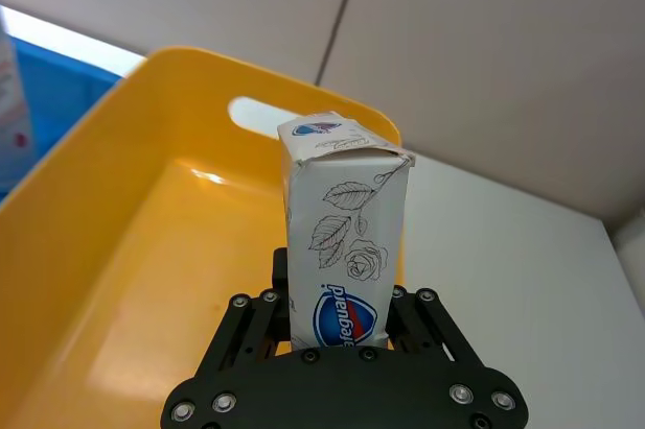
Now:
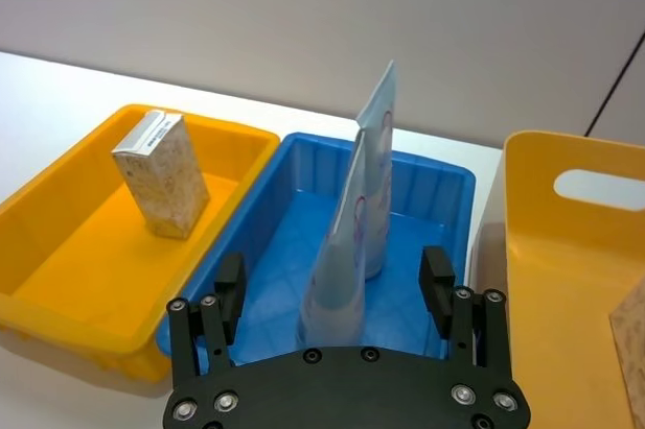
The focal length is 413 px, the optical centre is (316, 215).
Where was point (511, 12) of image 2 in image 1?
out of view
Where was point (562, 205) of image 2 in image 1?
[242, 135]
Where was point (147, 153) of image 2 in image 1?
out of view
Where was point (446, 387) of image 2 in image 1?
on the gripper
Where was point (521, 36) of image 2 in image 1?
out of view
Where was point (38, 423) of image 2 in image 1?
out of view
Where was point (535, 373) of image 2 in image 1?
[162, 290]
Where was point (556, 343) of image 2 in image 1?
[199, 266]
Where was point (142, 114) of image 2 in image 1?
out of view
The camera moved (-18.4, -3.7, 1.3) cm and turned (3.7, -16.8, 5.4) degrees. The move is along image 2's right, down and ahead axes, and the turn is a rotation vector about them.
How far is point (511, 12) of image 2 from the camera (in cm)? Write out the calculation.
Same point in image 1: out of view, so can't triangulate
Estimated depth: about 41.7 cm
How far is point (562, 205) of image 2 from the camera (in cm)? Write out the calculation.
Same point in image 1: (242, 135)
Lens distortion: small
With the camera's turn undone = (242, 135) rotated by (-3.7, 16.8, -5.4) degrees = (358, 165)
Disparity in x = 358 - 562 = -204 px
Pixels from centre = 358 - 316 = 42 px
Depth = (focal length * move right - pixels from centre * move ahead) / disparity = (413 * (-18.4) - 42 * 1.3) / (-204) = (-7599.2 - 54.6) / (-204) = -7653.8 / (-204) = 37.5 cm
